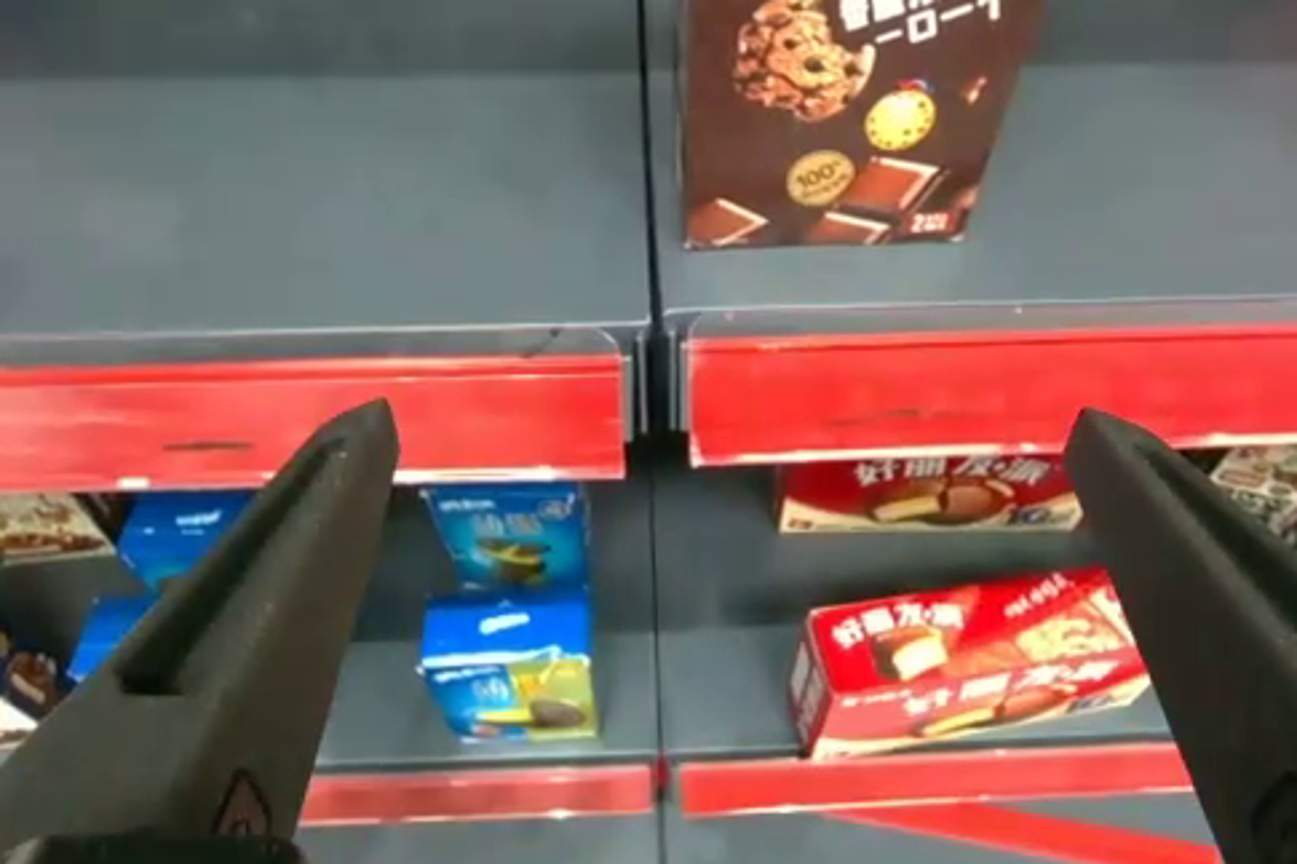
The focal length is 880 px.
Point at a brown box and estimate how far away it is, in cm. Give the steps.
Pixel: (849, 70)
Edge pixels: (683, 113), (1004, 113)
Size in pixels = 1004 - 683 = 321 px
True size ≈ 8.9 cm
Depth = focal length × true size / size in pixels = 880 × 8.9 / 321 = 24.4 cm
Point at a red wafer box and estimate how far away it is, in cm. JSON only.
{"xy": [942, 664], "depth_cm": 51.6}
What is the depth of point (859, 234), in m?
0.27
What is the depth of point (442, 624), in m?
0.51
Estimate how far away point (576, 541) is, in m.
0.59
